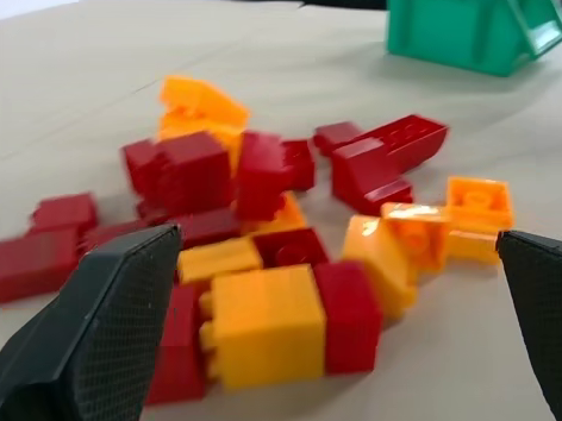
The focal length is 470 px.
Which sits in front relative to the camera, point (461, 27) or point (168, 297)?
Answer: point (168, 297)
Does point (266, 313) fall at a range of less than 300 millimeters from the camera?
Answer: yes
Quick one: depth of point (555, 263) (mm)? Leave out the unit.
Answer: 77
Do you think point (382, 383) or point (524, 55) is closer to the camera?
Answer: point (382, 383)
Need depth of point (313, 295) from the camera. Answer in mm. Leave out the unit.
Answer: 174
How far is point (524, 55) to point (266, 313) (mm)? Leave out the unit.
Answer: 403
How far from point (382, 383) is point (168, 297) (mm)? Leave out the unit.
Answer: 114
